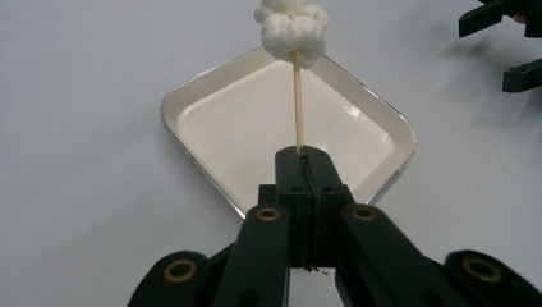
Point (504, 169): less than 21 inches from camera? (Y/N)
Y

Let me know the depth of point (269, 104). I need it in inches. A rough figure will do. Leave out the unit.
9

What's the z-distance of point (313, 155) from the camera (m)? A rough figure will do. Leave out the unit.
0.10

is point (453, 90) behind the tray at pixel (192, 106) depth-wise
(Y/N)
Y

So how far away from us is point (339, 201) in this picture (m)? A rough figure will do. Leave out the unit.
0.08

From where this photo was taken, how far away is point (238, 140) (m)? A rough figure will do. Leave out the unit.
0.20

